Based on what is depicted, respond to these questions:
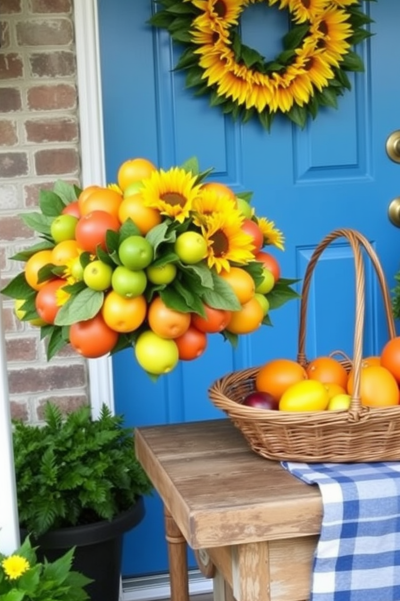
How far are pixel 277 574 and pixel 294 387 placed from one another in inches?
11.0

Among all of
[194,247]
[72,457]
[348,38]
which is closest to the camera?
[194,247]

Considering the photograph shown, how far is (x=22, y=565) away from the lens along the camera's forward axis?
4.45ft

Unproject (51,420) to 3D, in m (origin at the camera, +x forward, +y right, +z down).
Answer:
(2.16, -0.38, 0.30)

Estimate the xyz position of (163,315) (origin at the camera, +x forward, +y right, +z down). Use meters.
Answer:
(1.15, -0.05, 0.02)

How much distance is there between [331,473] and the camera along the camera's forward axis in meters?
1.25

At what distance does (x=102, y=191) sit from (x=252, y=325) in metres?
0.29

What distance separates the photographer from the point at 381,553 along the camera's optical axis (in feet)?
4.04

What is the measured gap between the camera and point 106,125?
2405 millimetres

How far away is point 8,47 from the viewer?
2.25 m

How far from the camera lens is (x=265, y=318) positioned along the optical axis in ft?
4.46

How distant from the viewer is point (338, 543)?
120 centimetres

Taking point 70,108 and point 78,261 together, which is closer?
point 78,261

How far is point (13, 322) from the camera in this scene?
229 centimetres

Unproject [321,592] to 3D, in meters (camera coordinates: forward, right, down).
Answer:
(1.22, 0.17, 0.41)

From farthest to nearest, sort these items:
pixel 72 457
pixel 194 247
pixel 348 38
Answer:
pixel 348 38
pixel 72 457
pixel 194 247

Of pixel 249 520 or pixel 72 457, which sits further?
pixel 72 457

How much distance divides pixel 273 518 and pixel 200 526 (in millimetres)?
105

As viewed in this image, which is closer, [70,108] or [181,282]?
[181,282]

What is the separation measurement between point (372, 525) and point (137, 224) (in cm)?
53

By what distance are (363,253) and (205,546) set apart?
5.33 feet

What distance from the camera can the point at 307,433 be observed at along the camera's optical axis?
4.17 ft

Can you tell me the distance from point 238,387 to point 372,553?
1.31 feet
